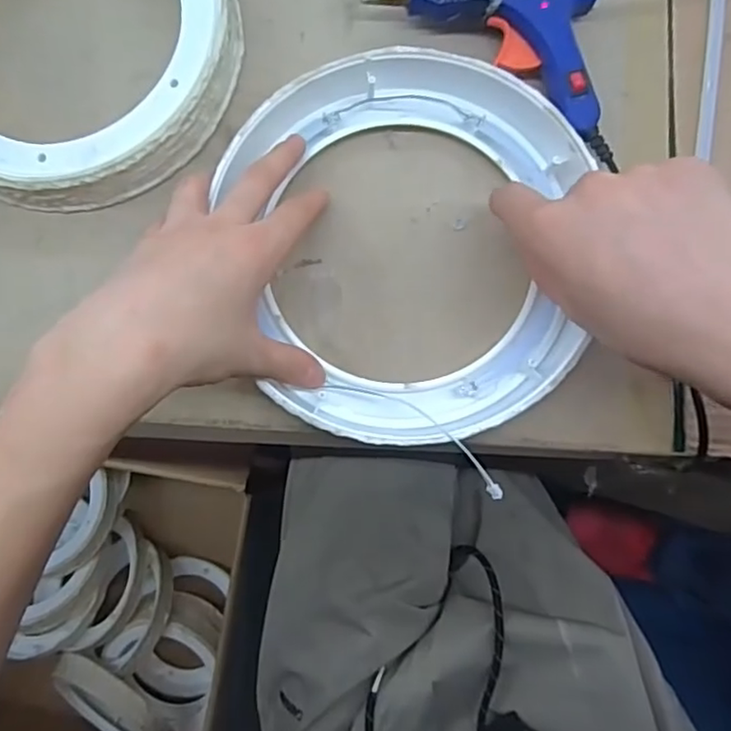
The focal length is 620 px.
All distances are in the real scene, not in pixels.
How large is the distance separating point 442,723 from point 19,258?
0.41m

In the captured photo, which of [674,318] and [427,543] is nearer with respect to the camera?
[674,318]

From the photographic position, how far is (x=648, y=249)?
264 millimetres

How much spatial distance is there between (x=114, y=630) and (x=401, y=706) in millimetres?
709

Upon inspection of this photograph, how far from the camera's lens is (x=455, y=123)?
0.37 meters

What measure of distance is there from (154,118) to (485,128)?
7.51 inches

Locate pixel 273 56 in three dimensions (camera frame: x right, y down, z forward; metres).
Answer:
(-0.059, -0.196, 0.381)

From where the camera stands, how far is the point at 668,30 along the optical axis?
0.39 m

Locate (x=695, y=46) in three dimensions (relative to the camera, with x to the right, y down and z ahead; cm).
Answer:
(19.2, -18.9, 38.2)

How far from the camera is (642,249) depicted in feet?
0.87

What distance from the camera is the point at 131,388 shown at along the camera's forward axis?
23.4cm

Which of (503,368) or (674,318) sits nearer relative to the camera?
(674,318)

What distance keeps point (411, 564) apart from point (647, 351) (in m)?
0.24

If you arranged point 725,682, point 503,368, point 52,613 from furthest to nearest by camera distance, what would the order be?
1. point 725,682
2. point 52,613
3. point 503,368

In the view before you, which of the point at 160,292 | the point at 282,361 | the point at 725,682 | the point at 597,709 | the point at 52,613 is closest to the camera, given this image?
the point at 160,292

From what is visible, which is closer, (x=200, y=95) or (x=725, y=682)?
(x=200, y=95)

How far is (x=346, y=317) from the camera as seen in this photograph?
365mm

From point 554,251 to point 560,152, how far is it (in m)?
0.09

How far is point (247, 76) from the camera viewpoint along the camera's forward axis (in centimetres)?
37.9

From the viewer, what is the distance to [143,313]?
0.24 m

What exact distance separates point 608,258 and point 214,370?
17.6cm

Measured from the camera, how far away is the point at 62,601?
923 mm

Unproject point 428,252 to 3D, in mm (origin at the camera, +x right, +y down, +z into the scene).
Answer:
(35, -67, 368)
